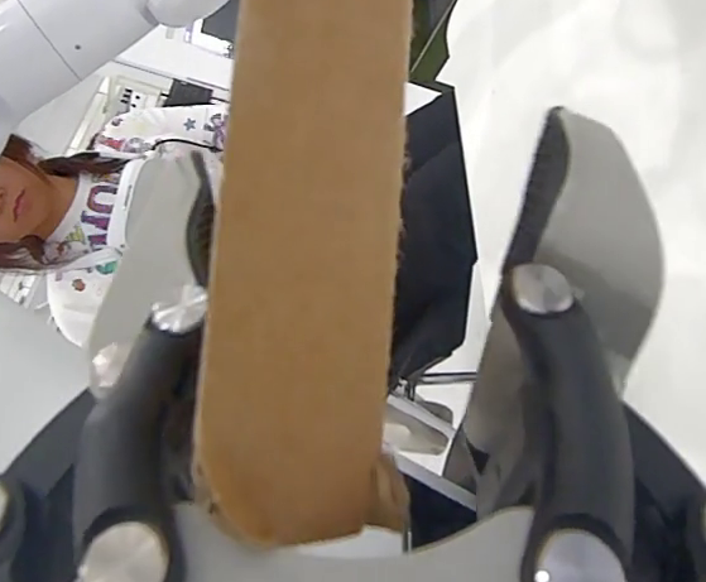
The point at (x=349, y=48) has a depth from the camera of 7.3 centimetres.
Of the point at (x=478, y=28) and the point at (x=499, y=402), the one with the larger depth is the point at (x=478, y=28).
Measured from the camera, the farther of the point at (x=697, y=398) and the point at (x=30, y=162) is the point at (x=30, y=162).
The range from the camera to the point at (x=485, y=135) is 52.5 centimetres.
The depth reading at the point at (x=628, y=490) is 7.1 centimetres.
